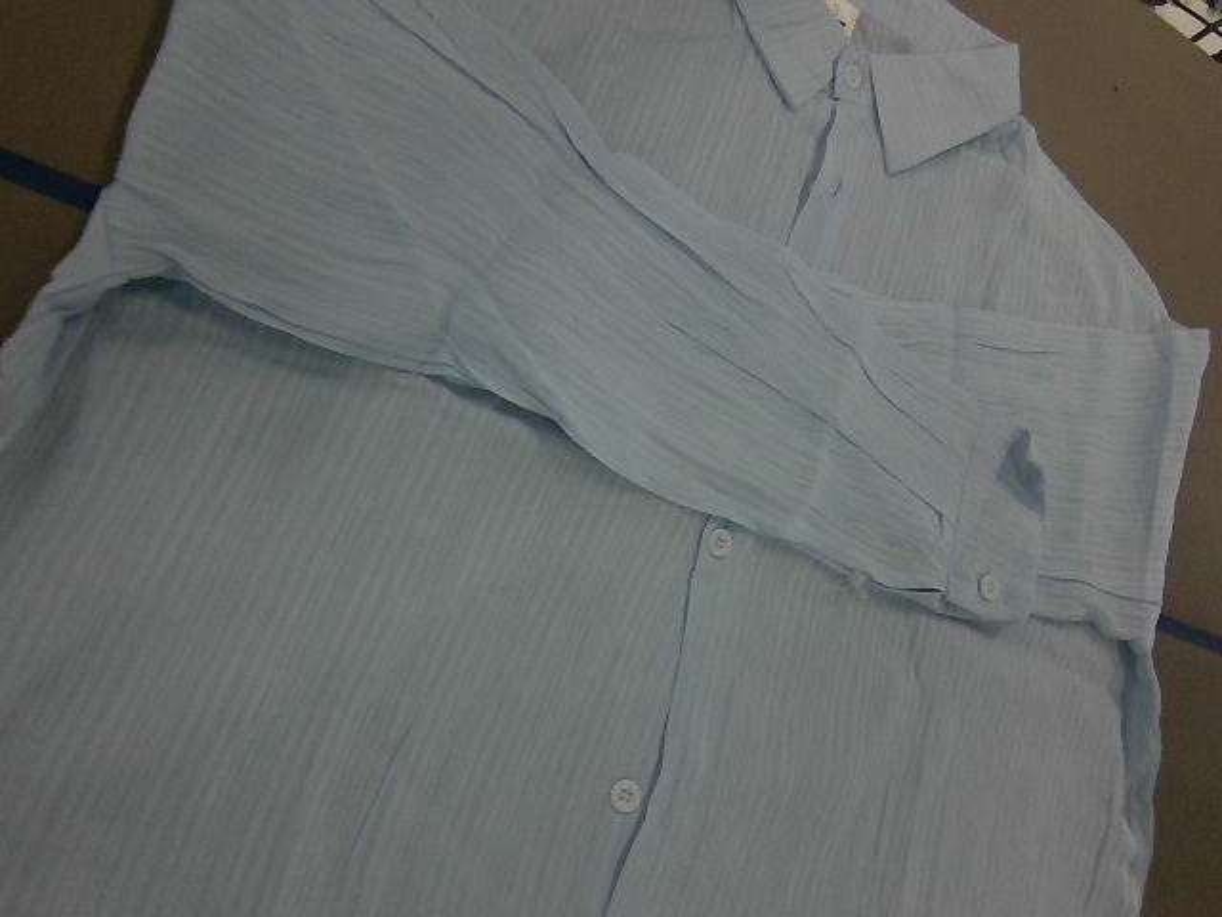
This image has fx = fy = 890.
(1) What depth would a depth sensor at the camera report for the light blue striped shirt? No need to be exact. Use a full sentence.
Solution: The scene depth at the light blue striped shirt is 35cm.
